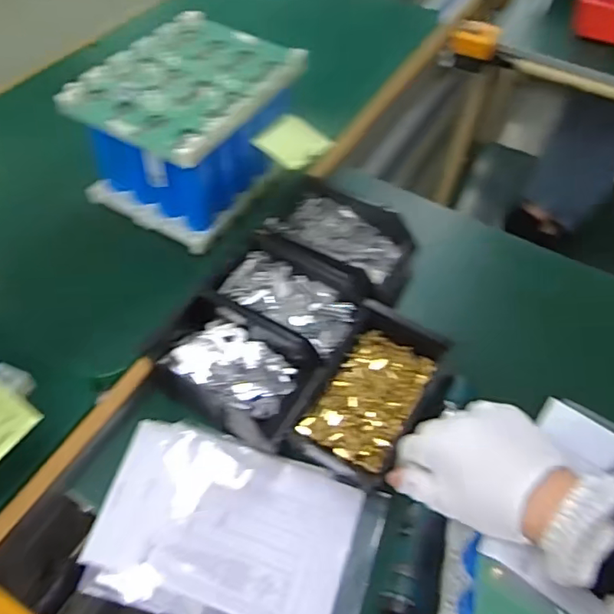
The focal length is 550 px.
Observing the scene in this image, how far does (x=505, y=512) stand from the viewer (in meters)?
0.364

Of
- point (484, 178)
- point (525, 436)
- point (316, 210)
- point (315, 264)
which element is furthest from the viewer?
point (484, 178)

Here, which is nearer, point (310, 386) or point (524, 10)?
point (310, 386)

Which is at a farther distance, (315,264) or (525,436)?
(315,264)

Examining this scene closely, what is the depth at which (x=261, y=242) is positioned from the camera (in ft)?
2.153

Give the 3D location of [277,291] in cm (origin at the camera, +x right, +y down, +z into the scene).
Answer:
(-3.4, -1.8, 64.1)

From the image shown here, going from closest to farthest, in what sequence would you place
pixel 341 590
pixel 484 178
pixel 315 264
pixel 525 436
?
pixel 525 436
pixel 341 590
pixel 315 264
pixel 484 178

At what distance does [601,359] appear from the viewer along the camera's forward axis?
30.80 inches

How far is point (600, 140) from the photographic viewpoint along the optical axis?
1.376 meters

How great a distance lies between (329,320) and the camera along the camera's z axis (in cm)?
64.2

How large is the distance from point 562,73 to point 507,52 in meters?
0.135

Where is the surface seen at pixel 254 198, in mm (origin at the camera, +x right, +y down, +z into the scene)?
(-71, -144, 727)

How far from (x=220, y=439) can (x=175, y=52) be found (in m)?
0.472

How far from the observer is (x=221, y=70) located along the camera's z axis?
0.652m

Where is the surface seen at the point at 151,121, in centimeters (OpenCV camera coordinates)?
(-16.9, -20.2, 59.3)

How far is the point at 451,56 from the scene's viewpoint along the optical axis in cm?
108.6

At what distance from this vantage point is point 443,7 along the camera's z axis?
1176 millimetres

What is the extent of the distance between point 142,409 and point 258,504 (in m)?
0.160

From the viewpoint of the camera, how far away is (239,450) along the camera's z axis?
570mm

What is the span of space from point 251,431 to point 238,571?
134 millimetres

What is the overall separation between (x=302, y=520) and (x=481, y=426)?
0.226 metres

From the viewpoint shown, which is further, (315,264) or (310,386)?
(315,264)

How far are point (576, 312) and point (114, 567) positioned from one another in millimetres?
685
